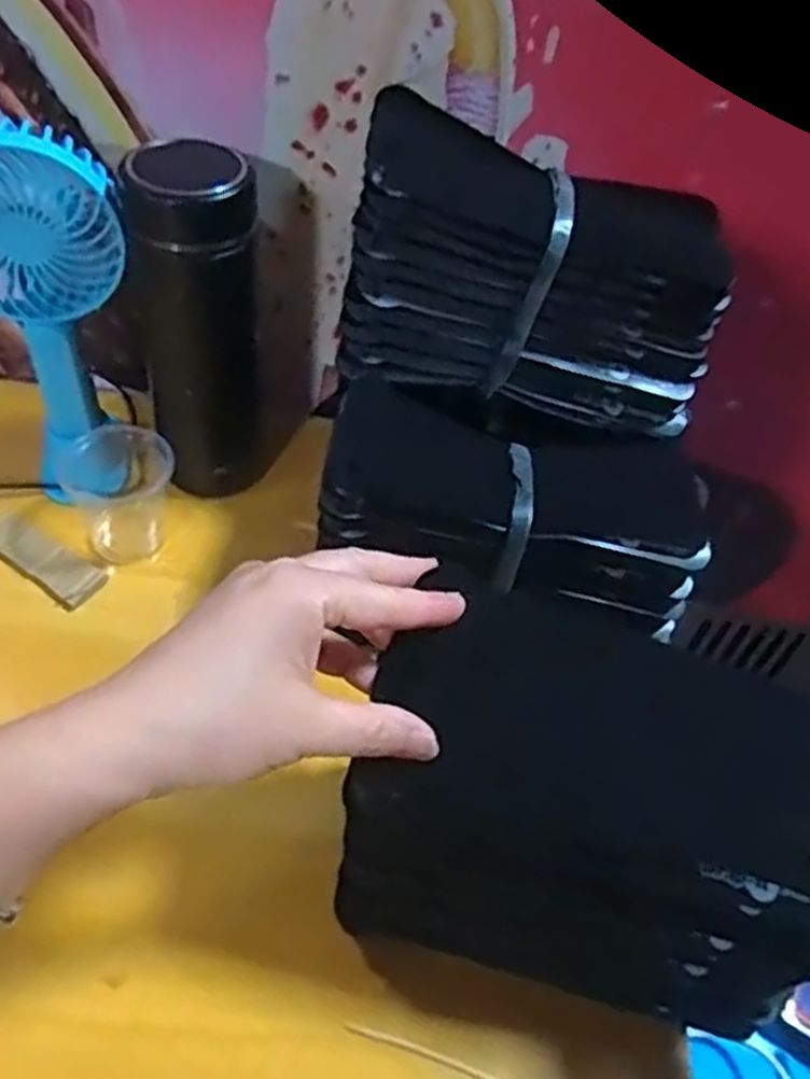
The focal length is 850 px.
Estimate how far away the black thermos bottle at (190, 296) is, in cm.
50.9
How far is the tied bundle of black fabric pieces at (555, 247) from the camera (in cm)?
49.3
